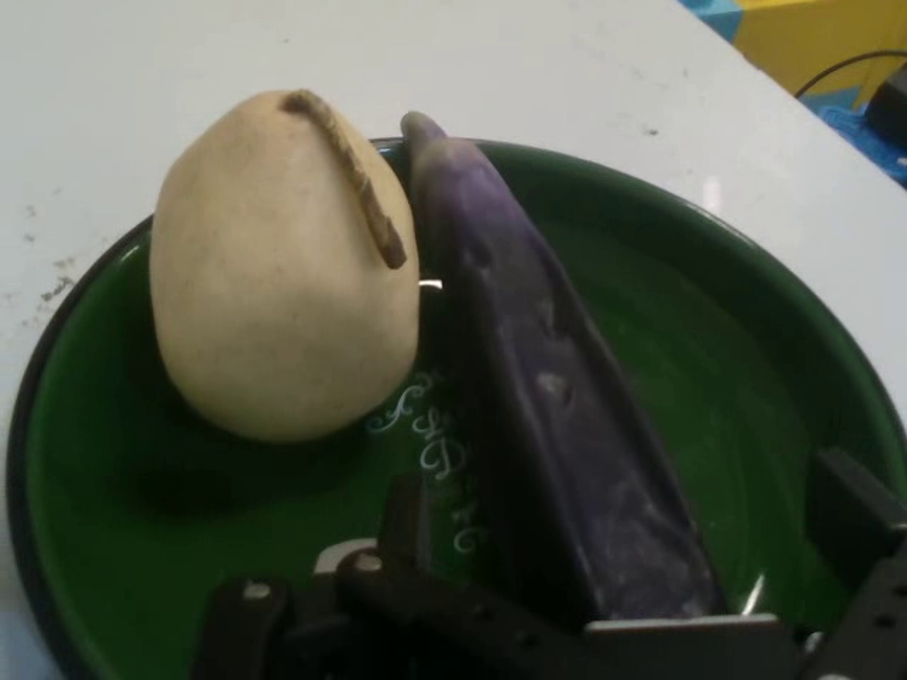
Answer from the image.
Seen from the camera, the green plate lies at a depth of 26.8 cm.
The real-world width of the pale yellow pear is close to 6.2 cm.
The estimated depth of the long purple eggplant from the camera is 21.2 cm.
